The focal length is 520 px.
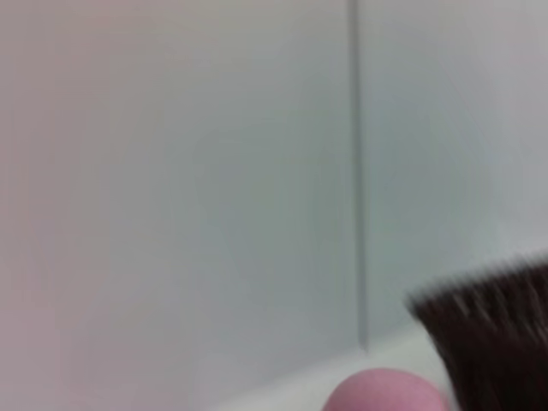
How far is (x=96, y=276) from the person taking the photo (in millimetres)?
380

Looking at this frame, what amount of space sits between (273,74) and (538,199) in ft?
1.464

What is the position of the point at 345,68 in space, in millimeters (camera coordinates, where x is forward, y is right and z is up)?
(471, 69, 125)

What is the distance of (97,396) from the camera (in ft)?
1.307

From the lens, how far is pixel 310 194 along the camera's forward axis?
1.567 ft

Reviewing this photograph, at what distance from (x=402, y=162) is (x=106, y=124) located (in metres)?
0.306

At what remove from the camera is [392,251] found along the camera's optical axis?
0.549m

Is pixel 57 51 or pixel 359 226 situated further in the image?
pixel 359 226

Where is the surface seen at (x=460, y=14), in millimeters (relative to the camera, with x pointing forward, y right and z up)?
(552, 201, 203)

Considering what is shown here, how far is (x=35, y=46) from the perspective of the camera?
32.5cm

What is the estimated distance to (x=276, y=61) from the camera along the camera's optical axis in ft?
1.383

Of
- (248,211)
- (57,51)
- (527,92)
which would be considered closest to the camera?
(57,51)

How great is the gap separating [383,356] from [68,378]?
1.003 ft

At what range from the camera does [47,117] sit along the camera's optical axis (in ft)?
1.107

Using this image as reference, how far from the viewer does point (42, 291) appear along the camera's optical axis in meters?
0.361

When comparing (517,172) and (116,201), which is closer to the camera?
(116,201)

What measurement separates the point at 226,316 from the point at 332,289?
119 mm

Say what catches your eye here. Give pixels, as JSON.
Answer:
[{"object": "peach", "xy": [384, 391]}, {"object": "basket", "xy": [497, 334]}]
